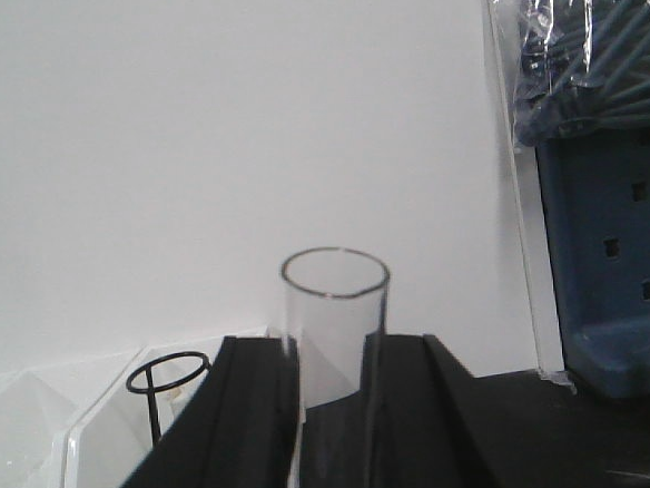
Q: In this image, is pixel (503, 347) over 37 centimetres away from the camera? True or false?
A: True.
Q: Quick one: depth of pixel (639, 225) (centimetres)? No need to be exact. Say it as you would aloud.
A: Fifty-nine centimetres.
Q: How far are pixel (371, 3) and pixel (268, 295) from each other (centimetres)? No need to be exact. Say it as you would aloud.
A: Thirty-five centimetres.
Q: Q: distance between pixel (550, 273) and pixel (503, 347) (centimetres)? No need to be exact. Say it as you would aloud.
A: Eleven centimetres.
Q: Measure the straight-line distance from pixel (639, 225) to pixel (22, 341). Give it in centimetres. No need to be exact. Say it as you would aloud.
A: Seventy-three centimetres.
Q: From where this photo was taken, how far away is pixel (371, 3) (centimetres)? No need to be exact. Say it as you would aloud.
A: Fifty-nine centimetres.
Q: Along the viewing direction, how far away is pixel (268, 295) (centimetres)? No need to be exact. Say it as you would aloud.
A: Sixty-seven centimetres.
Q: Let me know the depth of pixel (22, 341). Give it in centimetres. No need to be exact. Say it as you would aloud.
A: Sixty-nine centimetres.
